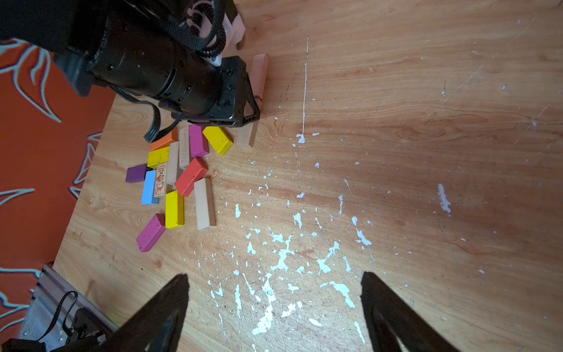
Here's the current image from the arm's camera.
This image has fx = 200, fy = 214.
If the camera-carrying gripper advances 100 millimetres, do the fingertips travel past the point even with the yellow block at (174, 199)?
nope

What is the camera-frame offset (left/right, up/down, forward/back) of the magenta block at (153, 231) relative to the red block at (194, 172)? (in mm)
left 75 millimetres, down 96 millimetres and forward 6 millimetres

From the gripper, is the yellow block at (174, 199) toward the right or left edge of the image?
left

